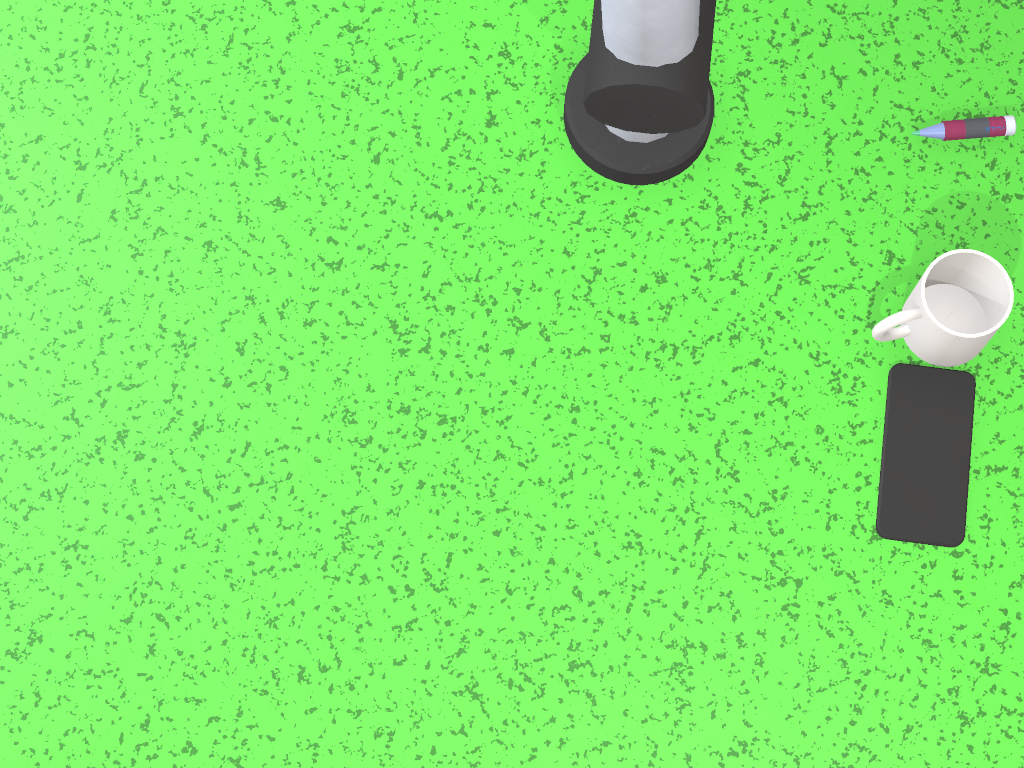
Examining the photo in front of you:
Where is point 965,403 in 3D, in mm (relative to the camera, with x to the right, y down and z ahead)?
(383, 16, 1780)

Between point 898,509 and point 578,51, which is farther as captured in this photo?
point 578,51

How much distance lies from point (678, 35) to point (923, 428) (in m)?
0.406

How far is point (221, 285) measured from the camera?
1805mm

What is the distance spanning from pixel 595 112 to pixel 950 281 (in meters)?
0.347

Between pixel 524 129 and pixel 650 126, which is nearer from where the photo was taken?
pixel 650 126

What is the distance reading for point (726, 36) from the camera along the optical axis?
1.876 meters

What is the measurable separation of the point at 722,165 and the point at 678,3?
0.299 meters

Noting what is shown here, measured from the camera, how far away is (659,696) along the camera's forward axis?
5.635 ft

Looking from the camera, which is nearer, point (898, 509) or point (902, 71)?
point (898, 509)

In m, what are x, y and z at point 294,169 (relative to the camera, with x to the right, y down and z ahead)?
(-0.189, -0.187, 1.834)

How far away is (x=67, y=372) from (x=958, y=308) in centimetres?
76.0

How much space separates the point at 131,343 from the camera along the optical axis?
1.790 meters

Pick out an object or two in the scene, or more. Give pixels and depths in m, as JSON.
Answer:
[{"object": "phone", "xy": [926, 455], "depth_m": 1.767}, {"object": "marker", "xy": [970, 128], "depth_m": 1.838}]

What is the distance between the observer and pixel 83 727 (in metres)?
1.703

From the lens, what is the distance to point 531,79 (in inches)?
73.27

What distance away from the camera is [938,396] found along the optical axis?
1781 mm

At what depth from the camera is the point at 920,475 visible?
1763 mm
